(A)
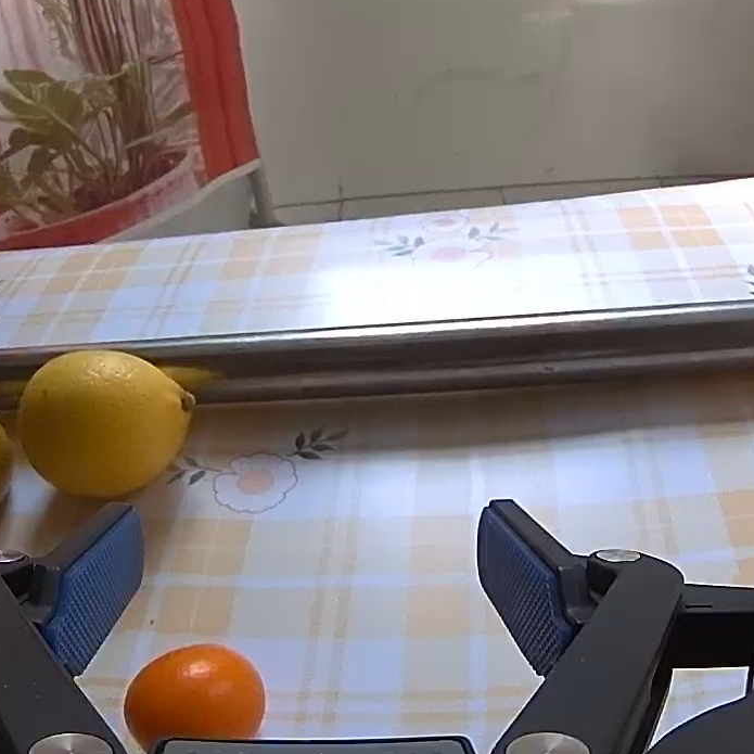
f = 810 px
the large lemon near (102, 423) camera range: 11 inches
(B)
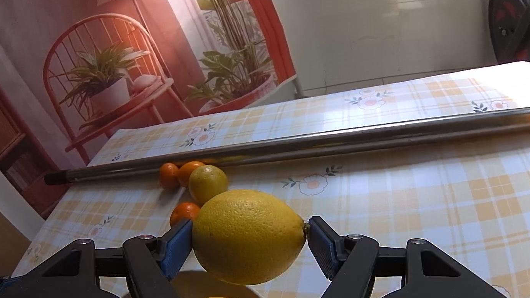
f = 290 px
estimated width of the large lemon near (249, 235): 2 inches
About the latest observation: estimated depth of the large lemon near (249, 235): 5 inches
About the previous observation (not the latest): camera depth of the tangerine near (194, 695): 8 inches
